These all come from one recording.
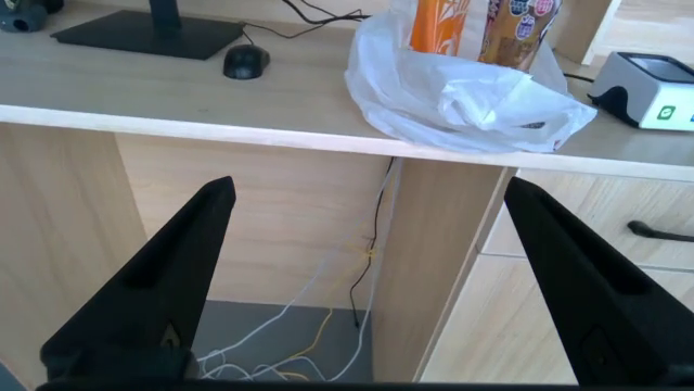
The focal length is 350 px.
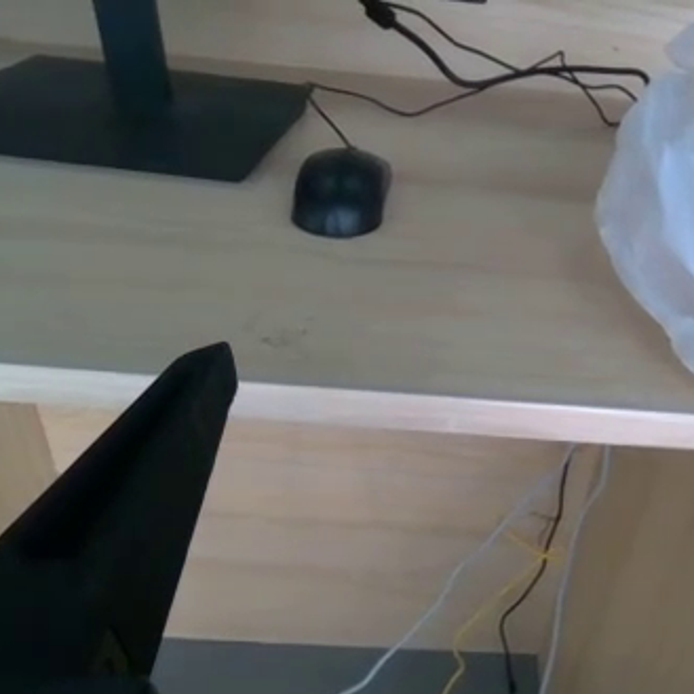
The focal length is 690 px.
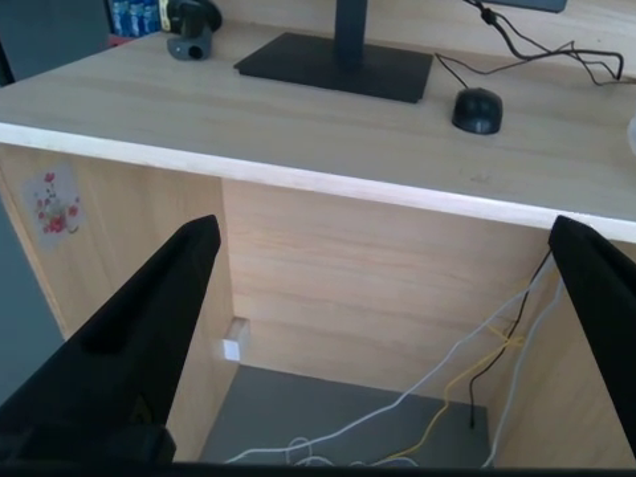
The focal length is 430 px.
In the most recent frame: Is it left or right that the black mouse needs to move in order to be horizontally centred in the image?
left
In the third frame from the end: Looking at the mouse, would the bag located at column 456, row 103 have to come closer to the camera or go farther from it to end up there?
farther
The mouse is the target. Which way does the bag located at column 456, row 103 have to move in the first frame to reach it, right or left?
left
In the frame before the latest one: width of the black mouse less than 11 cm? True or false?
true
